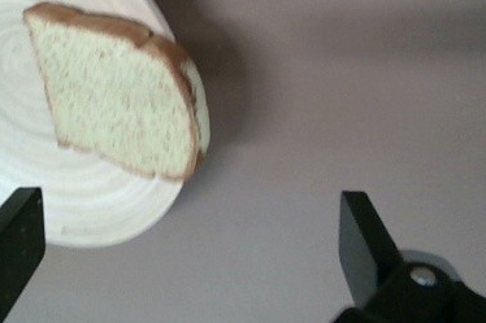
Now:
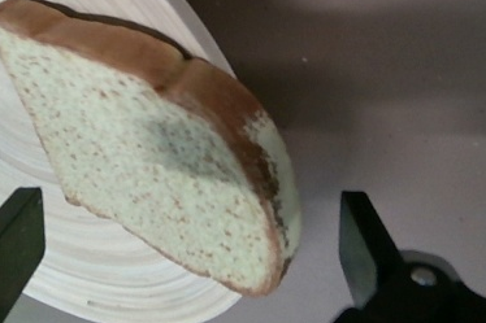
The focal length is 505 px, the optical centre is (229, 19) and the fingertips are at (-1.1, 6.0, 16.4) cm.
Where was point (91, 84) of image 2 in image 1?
[95, 49]
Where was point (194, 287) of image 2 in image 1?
[143, 202]
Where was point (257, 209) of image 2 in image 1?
[184, 111]
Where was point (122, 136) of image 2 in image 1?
[110, 82]
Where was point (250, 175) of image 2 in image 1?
[181, 91]
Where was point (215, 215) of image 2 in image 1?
[161, 125]
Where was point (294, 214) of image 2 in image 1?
[205, 120]
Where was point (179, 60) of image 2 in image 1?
[148, 35]
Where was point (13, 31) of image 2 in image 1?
[47, 19]
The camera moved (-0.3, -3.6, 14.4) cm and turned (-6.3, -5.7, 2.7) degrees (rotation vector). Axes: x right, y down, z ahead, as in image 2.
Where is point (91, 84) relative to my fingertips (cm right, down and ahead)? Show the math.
Match in image 1: (95, 49)
Lens distortion: small
Corrected for the turn = (95, 49) rotated by (6.3, 5.7, -2.7) degrees = (148, -2)
Parallax in y = -2 - 84 = -86 px
Pixels from centre = -2 - 19 = -21 px
Depth = (focal length * move down - pixels from centre * move ahead) / parallax = (505 * (-3.6) - (-21) * 14.4) / (-86) = (-1818 - (-302.4)) / (-86) = -1515.6 / (-86) = 17.6 cm
Right of the camera = (x - centre x) * depth / focal length = (91 - 229) * 17.6 / 505 = -4.8 cm
Down from the camera = (y - centre y) * depth / focal length = (84 - 19) * 17.6 / 505 = 2.3 cm
Offset = (right, down, depth) - fingertips = (-4.8, 2.3, 17.6) - (-1.1, 6.0, 16.4) = (-3.7, -3.7, 1.2) cm
Between the fingers? no
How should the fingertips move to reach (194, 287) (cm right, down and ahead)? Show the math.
Match in image 1: (143, 202)
Lens distortion: small
Corrected for the turn = (143, 202) rotated by (6.3, 5.7, -2.7) degrees = (203, 142)
Parallax in y = 142 - 287 = -145 px
Pixels from centre = 142 - 19 = 123 px
Depth = (focal length * move down - pixels from centre * move ahead) / parallax = (505 * (-3.6) - 123 * 14.4) / (-145) = (-1818 - 1771.2) / (-145) = -3589.2 / (-145) = 24.8 cm
Right of the camera = (x - centre x) * depth / focal length = (194 - 229) * 24.8 / 505 = -1.7 cm
Down from the camera = (y - centre y) * depth / focal length = (287 - 19) * 24.8 / 505 = 13.2 cm
Offset = (right, down, depth) - fingertips = (-1.7, 13.2, 24.8) - (-1.1, 6.0, 16.4) = (-0.6, 7.2, 8.4) cm
Between the fingers? no
